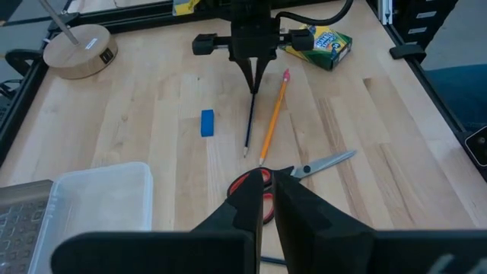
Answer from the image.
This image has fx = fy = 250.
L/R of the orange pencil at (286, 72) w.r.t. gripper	right
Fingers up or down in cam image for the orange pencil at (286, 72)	up
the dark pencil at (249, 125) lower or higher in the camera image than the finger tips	higher
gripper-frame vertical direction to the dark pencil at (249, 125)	down
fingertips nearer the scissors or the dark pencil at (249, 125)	scissors
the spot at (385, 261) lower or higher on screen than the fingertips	lower
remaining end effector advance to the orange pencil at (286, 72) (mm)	374
